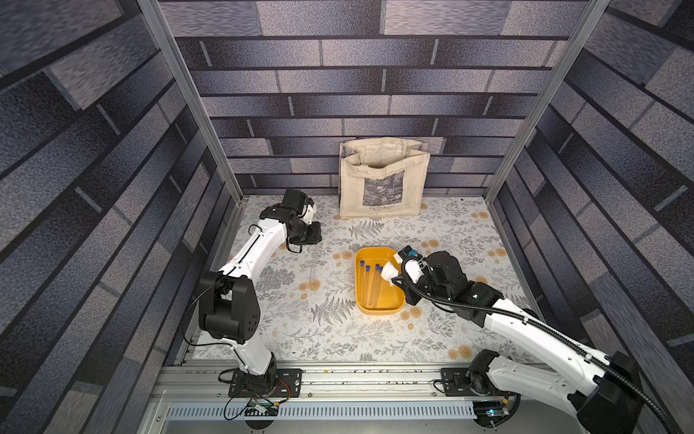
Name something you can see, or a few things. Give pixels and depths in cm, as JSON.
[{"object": "beige canvas tote bag", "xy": [378, 177], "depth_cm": 94.9}]
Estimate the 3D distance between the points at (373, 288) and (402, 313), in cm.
12.7
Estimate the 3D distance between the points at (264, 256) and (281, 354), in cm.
43.1
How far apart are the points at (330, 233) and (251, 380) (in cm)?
59.8
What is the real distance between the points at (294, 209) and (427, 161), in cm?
55.4
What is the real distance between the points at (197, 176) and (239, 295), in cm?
68.7
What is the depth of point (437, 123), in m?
1.007
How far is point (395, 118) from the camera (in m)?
0.990
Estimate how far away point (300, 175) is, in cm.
118.5
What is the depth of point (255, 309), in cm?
50.2
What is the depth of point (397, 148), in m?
1.065
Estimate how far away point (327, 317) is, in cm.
88.0
